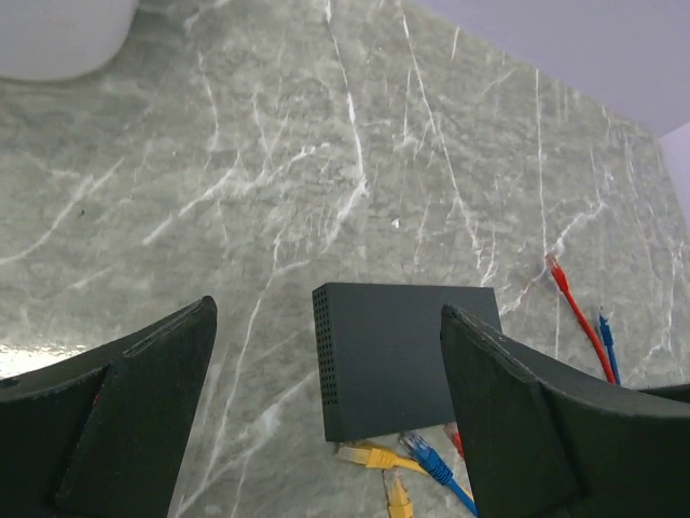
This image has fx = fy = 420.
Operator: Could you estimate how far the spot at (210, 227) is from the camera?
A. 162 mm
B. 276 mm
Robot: B. 276 mm
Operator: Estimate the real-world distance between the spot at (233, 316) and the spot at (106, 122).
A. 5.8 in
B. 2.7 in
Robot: A. 5.8 in
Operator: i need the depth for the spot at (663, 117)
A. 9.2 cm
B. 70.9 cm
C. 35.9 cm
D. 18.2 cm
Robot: B. 70.9 cm
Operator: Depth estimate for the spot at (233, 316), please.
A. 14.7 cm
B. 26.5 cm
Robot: B. 26.5 cm
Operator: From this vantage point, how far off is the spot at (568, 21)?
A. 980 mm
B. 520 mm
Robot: B. 520 mm
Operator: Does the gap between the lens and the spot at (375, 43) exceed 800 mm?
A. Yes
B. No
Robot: B. No
